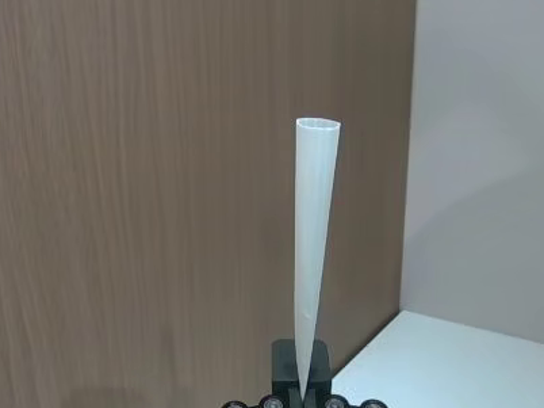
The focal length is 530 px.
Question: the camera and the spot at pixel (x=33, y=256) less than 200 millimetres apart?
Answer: No

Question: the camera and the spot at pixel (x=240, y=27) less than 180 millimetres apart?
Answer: No

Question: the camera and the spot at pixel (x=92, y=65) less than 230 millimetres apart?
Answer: No

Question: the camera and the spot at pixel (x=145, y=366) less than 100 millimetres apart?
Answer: No

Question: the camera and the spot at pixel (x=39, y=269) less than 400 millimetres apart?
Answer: Yes

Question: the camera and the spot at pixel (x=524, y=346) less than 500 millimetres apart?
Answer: No

